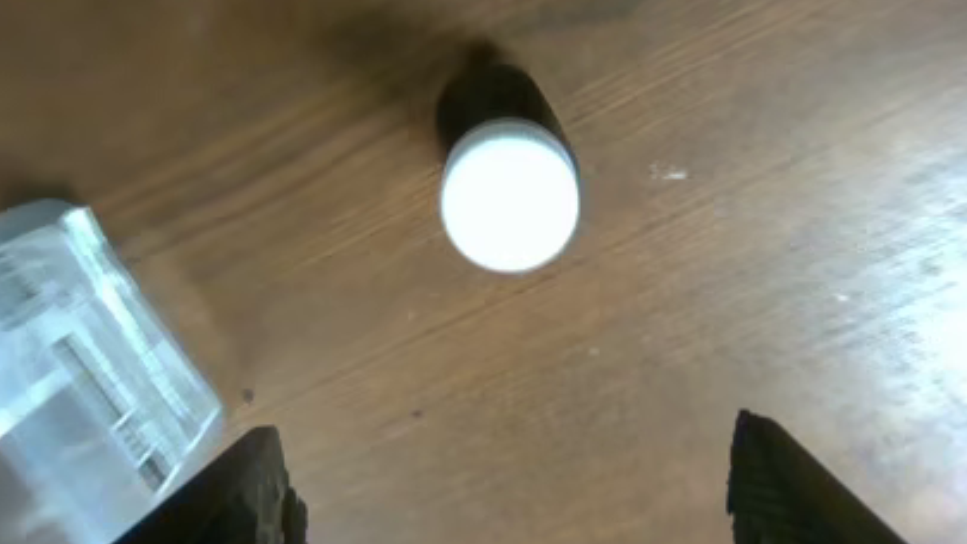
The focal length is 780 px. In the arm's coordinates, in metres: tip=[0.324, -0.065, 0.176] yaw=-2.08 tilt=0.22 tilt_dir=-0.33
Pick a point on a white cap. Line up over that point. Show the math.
White cap: at (509, 175)
Going straight down, the gripper lands at: (493, 269)
Error right in the picture: about 0.003 m
Error up in the picture: about 0.021 m
Picture right, in the arm's axes = (cos(yaw), sin(yaw)) = (cos(-2.08), sin(-2.08)) = (-0.487, -0.873)
Picture up, in the arm's axes = (-sin(yaw), cos(yaw)) = (0.873, -0.487)
Move = error right * picture right + error up * picture up = 0.003 * (-0.487, -0.873) + 0.021 * (0.873, -0.487) = (0.017, -0.013) m
New position = tip + move = (0.324, -0.065) + (0.017, -0.013) = (0.341, -0.078) m
Length of the move = sqrt(0.017^2 + (-0.013)^2) = 0.021 m
Lined up before moving (within 0.02 m)? 0.021 >= 0.02, so no
